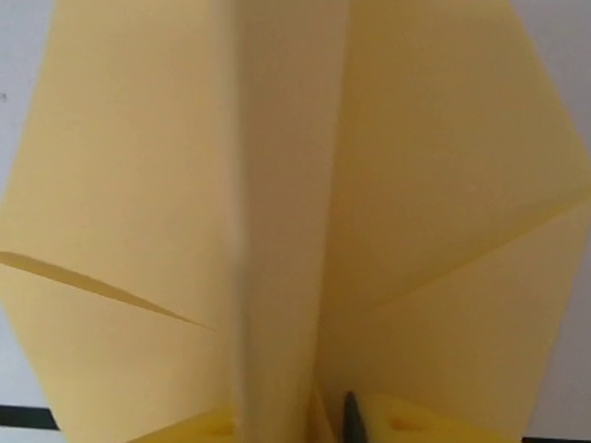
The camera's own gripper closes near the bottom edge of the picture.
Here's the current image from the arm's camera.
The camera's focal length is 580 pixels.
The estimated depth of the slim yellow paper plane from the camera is 0.089 m.
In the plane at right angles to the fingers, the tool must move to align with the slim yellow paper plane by 0.001 m to the left and 0.038 m up.
